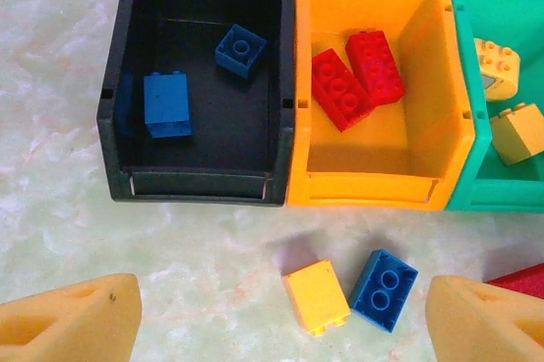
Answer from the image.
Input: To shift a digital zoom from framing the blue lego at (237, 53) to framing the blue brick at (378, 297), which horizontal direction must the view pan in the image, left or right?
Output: right
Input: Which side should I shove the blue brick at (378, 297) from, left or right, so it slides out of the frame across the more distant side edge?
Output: right
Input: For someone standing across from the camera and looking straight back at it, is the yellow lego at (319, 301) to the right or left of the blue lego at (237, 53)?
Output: left
